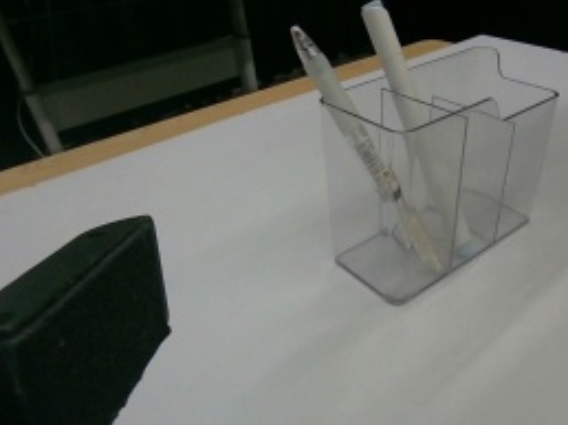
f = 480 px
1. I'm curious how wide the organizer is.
Maybe 0.132 m.
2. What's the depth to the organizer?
Maybe 0.232 m.
